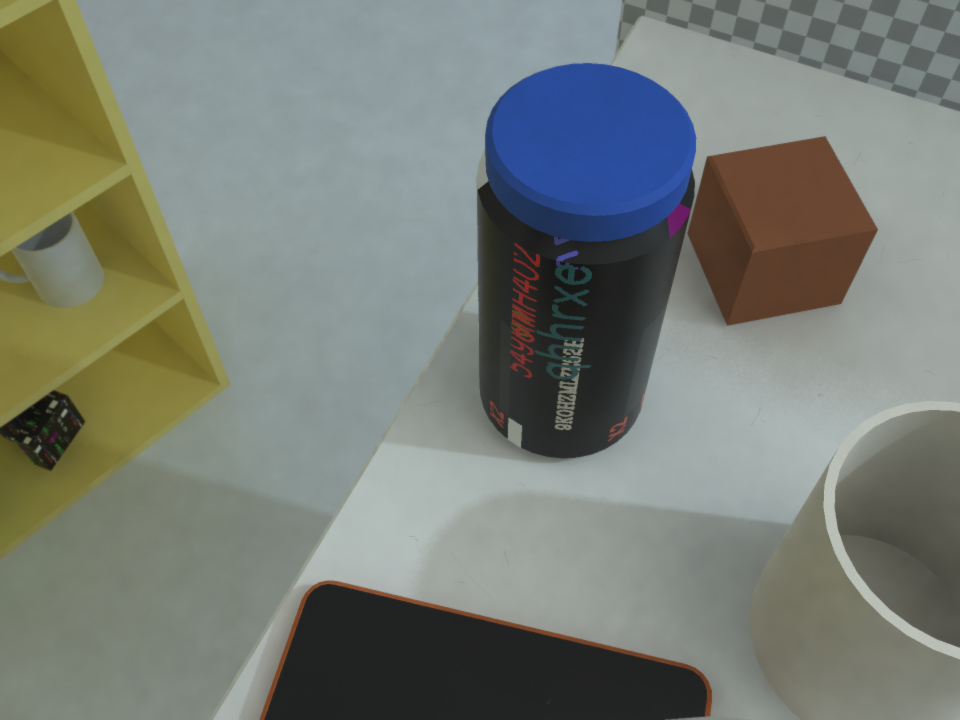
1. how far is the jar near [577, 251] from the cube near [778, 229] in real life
5.4 inches
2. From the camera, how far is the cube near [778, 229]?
15.5 inches
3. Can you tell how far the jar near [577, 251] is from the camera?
11.4 inches
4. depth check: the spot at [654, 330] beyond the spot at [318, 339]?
no
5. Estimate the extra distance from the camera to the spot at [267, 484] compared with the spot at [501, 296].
40.9 inches
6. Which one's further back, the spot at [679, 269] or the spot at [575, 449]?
the spot at [679, 269]
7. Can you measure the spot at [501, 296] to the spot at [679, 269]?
5.9 inches
